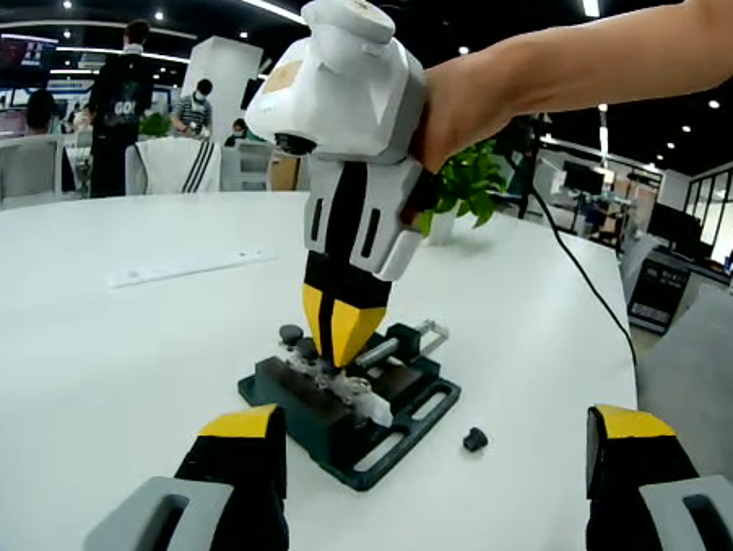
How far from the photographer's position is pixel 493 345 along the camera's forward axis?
41.0cm

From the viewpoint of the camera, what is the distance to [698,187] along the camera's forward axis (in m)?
3.810

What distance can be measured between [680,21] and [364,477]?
35.9 cm

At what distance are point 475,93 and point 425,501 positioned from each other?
25.5 centimetres

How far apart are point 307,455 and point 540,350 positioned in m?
0.332

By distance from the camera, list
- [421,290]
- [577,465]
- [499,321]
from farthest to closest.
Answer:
[421,290] → [499,321] → [577,465]

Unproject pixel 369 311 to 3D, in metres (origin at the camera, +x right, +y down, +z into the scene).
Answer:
(0.002, 0.021, 0.203)

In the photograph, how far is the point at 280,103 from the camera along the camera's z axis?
140mm

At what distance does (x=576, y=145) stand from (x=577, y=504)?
6.499 meters

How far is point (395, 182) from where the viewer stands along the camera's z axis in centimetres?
17.6

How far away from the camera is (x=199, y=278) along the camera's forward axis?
0.460m

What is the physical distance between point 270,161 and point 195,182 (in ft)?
6.604

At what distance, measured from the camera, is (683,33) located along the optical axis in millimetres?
98

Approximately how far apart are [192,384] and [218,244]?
383mm

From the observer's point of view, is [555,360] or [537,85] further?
[555,360]

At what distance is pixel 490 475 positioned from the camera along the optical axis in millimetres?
215

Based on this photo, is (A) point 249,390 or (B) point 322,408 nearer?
(B) point 322,408

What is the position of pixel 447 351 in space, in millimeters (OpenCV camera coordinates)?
(92, 89, 385)

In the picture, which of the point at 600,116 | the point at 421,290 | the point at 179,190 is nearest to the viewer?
the point at 421,290

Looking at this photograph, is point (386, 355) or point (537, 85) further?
point (386, 355)

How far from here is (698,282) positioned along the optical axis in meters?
1.866

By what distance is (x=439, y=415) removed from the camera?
27.0cm

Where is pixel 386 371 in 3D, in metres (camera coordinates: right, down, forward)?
(0.015, 0.081, 0.285)
